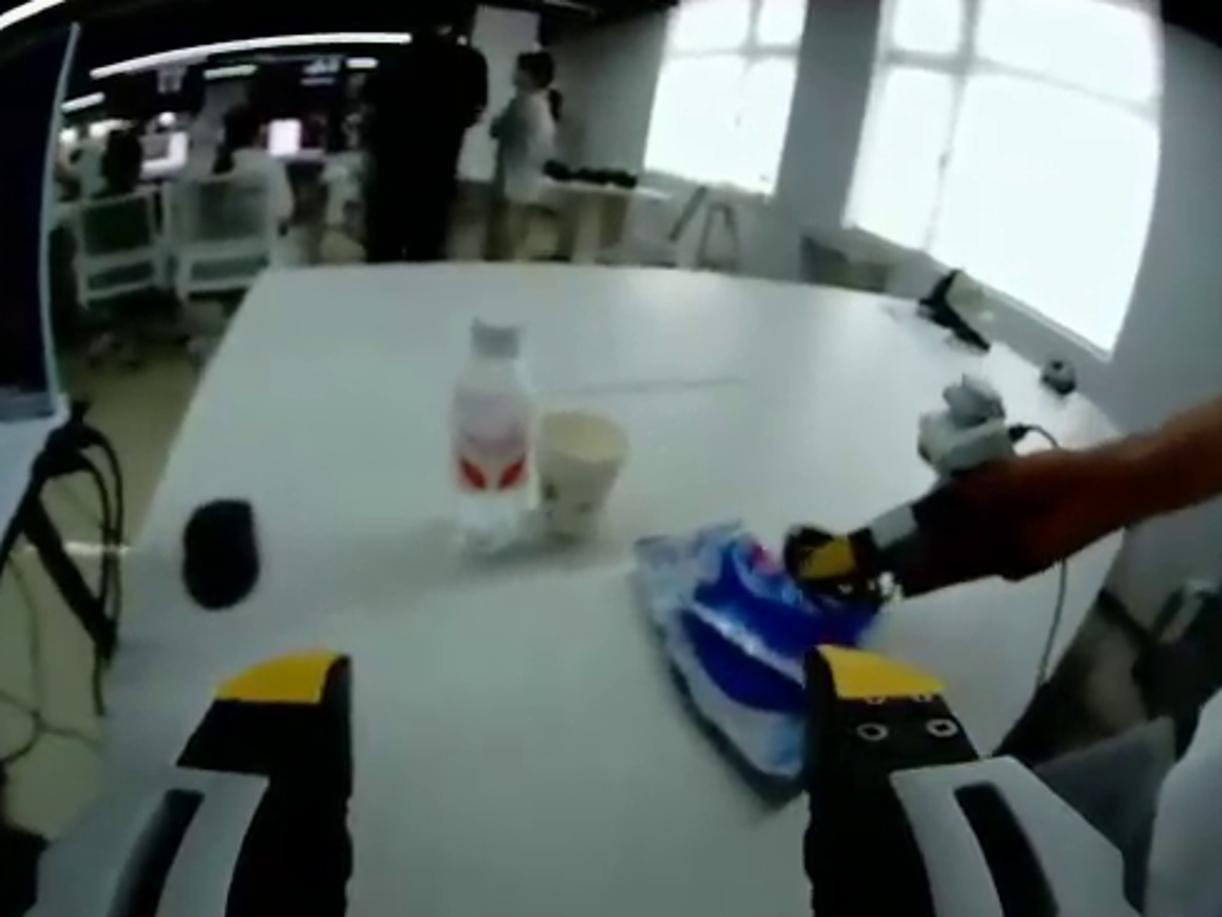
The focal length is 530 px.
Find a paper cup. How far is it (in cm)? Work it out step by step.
Pixel: (581, 443)
Edges: (582, 413), (582, 535)
Span in pixels = 535 - 413 = 122 px
True span ≈ 9.6 cm
Distance = focal length * true span / span in pixels = 530 * 9.6 / 122 = 41.7 cm
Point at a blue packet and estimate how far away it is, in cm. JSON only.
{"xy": [738, 628], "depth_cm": 32.5}
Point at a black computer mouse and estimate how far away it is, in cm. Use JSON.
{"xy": [221, 530], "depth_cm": 32.2}
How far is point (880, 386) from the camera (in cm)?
83.3
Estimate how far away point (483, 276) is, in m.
1.014
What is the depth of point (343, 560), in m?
0.358
